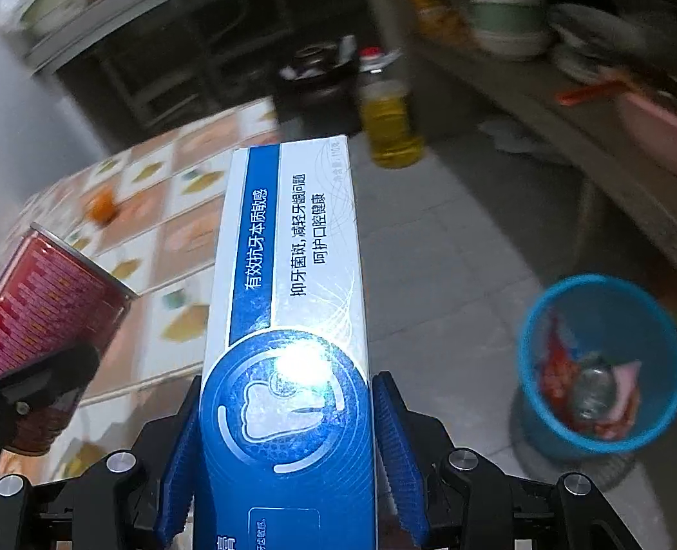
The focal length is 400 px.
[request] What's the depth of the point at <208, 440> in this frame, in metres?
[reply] 0.091m.
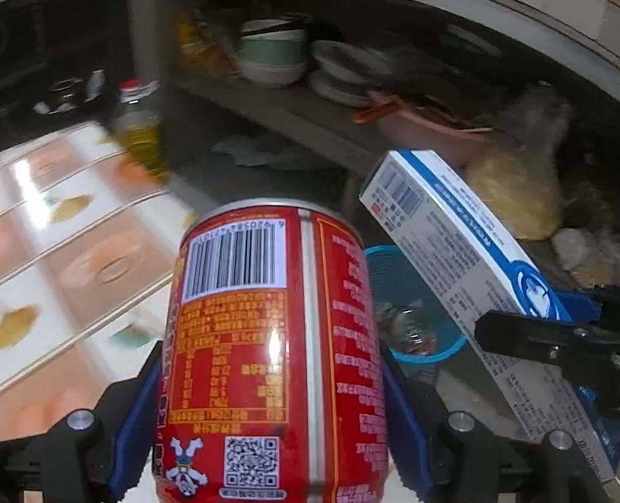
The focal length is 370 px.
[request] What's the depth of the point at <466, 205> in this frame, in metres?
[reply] 0.179m.
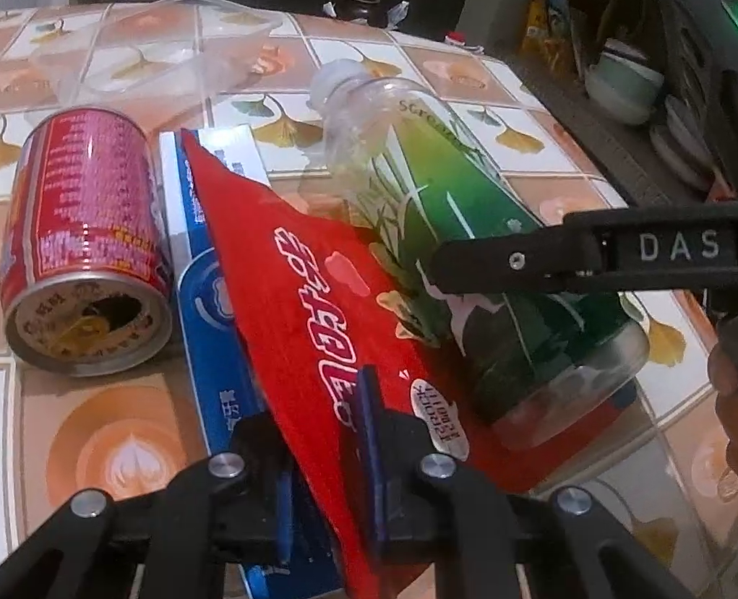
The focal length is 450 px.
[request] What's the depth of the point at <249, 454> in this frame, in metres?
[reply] 0.083m.
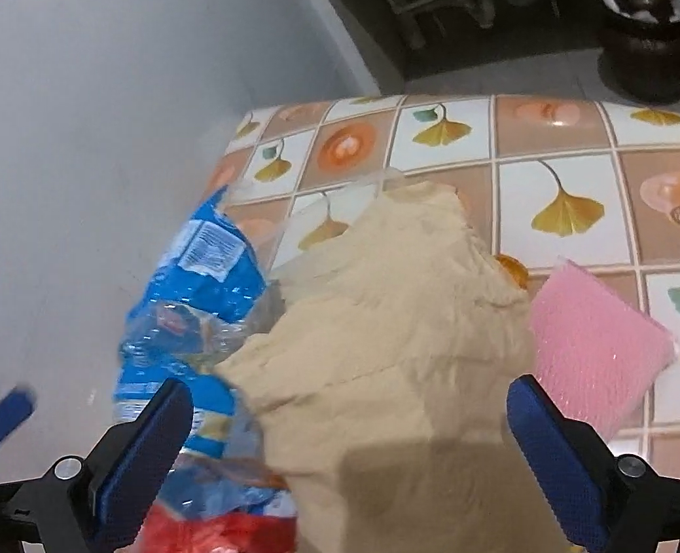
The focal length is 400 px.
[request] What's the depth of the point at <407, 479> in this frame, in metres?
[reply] 0.114m.
